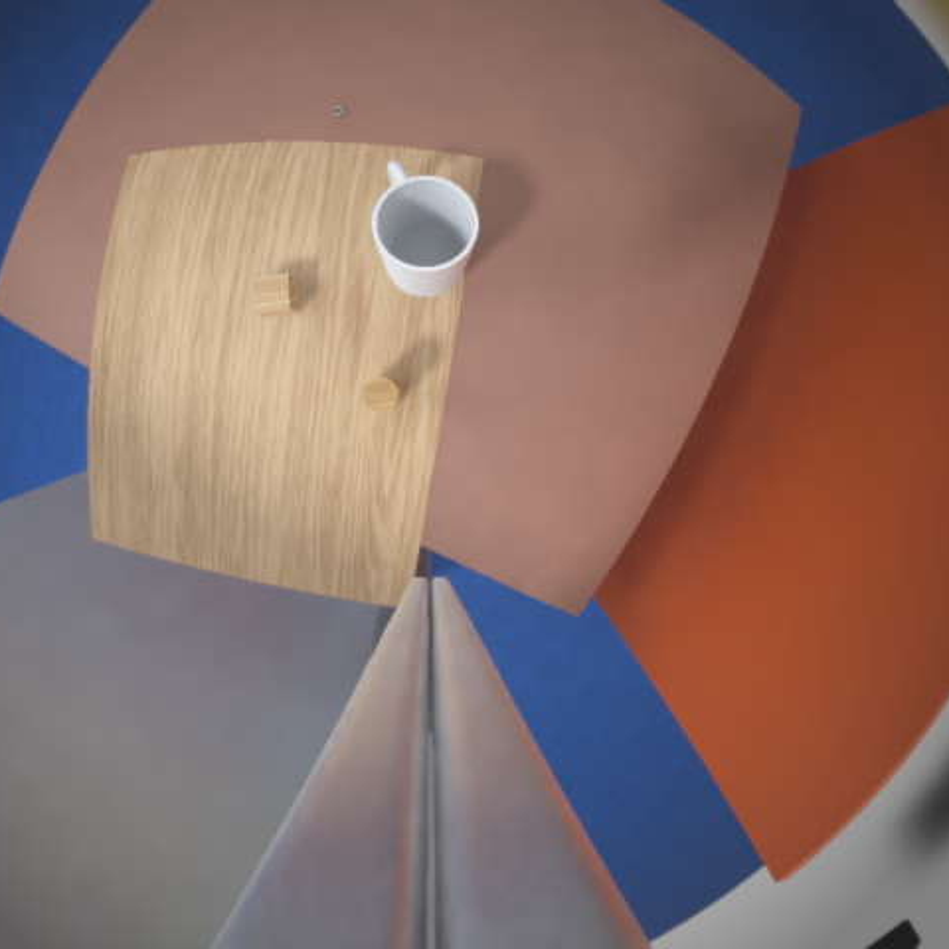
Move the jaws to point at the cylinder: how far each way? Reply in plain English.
Needs 3.6 cm left and 4.3 cm up to point at the cylinder.
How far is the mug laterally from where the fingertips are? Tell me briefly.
Around 0.4 cm left.
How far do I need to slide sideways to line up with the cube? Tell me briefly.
Approximately 13.2 cm left.
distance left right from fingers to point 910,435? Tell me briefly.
Just about 39.1 cm right.
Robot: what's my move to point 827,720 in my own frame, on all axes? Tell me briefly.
28.9 cm right, 15.0 cm down and 3.0 cm forward, gripper frame.
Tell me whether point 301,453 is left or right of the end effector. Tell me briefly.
Left, no doubt.
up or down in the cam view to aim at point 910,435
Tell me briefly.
Up.
